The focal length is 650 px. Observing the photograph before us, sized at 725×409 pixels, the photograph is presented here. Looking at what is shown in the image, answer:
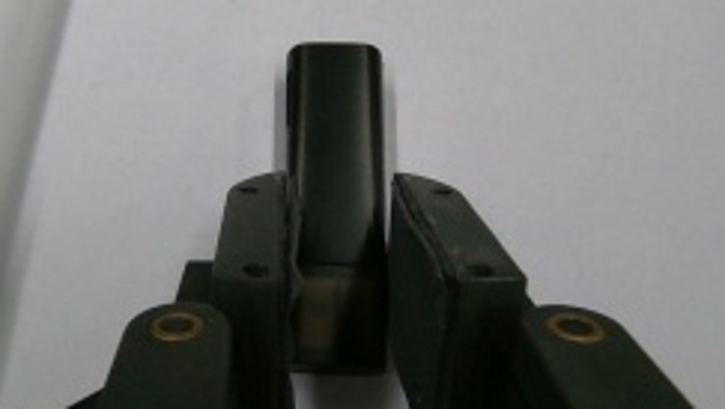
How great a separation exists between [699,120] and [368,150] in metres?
0.07

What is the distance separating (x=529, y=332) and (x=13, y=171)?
3.77 inches

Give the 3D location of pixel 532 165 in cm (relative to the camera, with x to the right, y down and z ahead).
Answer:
(3.2, -0.7, 12.9)

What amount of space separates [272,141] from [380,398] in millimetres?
52

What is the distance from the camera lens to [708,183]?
0.13 m

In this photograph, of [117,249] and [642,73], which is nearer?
[117,249]

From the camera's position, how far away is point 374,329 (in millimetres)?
95

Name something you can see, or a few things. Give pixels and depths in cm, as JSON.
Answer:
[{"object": "block", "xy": [335, 108], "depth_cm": 10.9}]

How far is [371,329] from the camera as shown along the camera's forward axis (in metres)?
0.10

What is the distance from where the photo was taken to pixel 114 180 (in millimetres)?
116

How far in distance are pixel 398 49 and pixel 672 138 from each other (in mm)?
58

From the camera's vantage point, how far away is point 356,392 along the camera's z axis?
0.324 feet

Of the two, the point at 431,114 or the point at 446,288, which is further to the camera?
the point at 431,114

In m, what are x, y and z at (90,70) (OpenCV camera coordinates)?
(-0.055, -0.027, 0.127)

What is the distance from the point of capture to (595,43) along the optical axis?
5.75 inches

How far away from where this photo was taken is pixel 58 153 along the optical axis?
0.386 ft

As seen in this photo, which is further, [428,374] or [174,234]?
[174,234]

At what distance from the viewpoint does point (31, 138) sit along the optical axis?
119 mm
